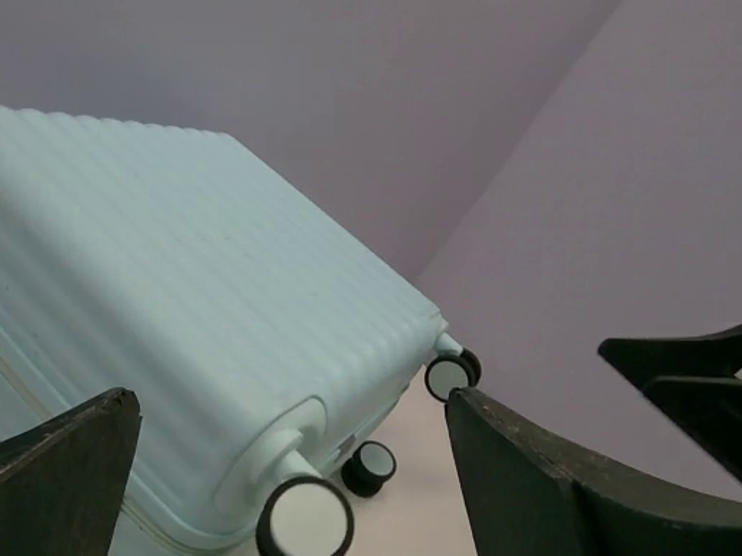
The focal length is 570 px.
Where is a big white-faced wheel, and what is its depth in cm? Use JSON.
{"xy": [305, 527], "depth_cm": 32.6}
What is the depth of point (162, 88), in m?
0.675
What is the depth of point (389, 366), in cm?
50.8
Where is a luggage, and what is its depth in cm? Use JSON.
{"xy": [77, 257], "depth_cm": 38.7}
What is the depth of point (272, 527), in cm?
32.5
